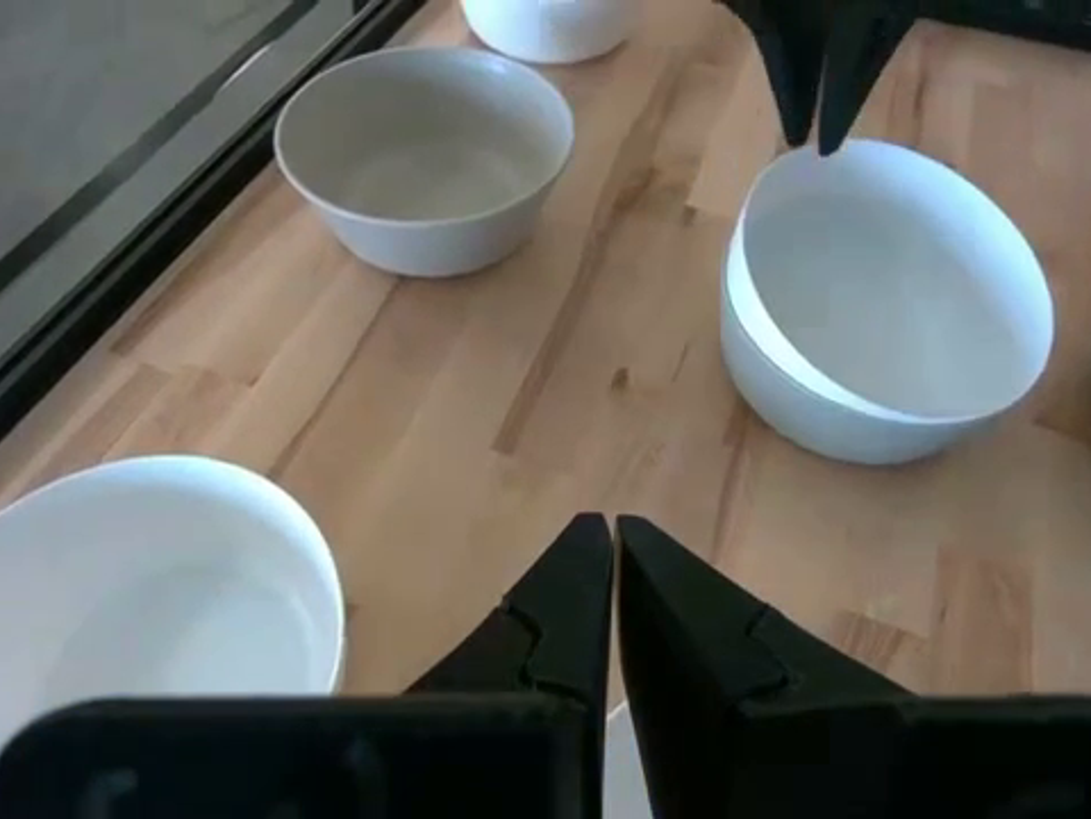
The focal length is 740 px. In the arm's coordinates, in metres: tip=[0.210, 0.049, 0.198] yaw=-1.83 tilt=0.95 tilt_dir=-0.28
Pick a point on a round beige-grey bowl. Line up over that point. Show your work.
Round beige-grey bowl: at (423, 155)
Spot straight below the gripper: (560, 781)
Error right in the picture ≈ -0.084 m
Error up in the picture ≈ 0.363 m
Picture right, in the arm's axes = (cos(yaw), sin(yaw)) = (cos(-1.83), sin(-1.83)) = (-0.256, -0.967)
Picture up, in the arm's axes = (-sin(yaw), cos(yaw)) = (0.967, -0.256)
Move = error right × picture right + error up × picture up = -0.084 × (-0.256, -0.967) + 0.363 × (0.967, -0.256) = (0.373, -0.012) m
Target = tip + move = (0.210, 0.049) + (0.373, -0.012) = (0.583, 0.037) m
Distance to move = √(0.373² + (-0.012)²) = 0.373 m
Lined up before the move (within 0.02 m)? 0.373 ≥ 0.02, so no
